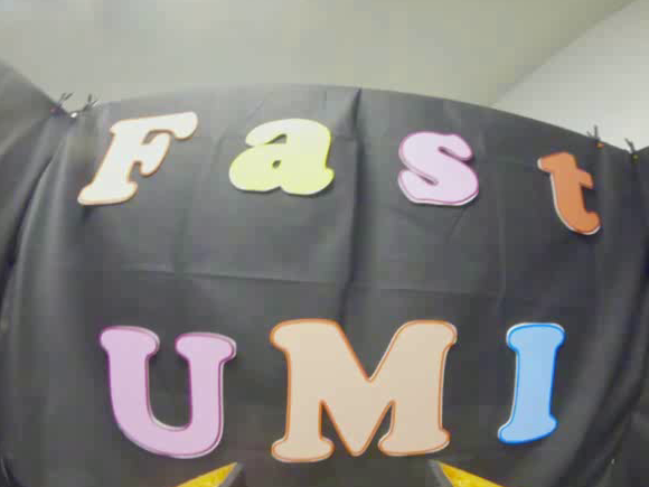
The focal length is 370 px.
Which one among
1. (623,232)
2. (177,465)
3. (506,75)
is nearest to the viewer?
(177,465)

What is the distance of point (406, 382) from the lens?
619 millimetres

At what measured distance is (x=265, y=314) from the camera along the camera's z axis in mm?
656

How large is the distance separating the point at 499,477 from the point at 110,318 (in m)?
0.910

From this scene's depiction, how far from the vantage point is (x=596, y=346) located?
67.9cm

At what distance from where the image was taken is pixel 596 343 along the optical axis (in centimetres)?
68.3

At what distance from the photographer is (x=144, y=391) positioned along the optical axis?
22.96 inches

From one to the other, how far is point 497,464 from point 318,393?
432 mm

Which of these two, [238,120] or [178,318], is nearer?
[178,318]

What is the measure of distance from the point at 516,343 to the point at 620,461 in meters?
0.588

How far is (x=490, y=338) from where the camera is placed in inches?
26.40

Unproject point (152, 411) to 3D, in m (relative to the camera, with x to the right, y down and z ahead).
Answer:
(-0.335, 0.342, 0.569)

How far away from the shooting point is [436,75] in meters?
2.092

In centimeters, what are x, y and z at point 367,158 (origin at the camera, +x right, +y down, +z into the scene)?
(9.5, -22.9, 82.8)

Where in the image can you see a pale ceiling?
(313, 5)

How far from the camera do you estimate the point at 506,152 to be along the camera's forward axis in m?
0.890

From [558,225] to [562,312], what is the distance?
263mm
